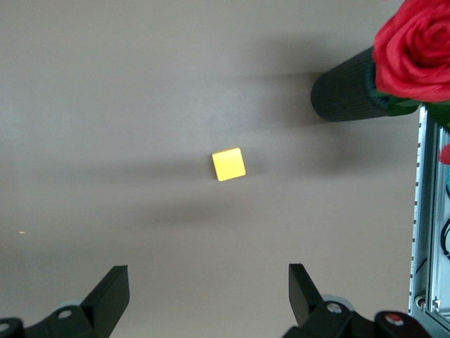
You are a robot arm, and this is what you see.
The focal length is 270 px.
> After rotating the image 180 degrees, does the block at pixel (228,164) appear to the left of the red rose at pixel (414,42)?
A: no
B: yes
A
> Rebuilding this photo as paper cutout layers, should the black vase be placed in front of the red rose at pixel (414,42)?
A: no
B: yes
A
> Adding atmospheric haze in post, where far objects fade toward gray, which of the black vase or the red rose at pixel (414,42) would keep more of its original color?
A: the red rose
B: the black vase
A
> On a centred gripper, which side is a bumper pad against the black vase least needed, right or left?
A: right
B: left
B
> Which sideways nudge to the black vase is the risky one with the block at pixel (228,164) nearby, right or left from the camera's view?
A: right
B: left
B
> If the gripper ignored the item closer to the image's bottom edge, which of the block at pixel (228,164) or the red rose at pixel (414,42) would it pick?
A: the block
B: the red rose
B
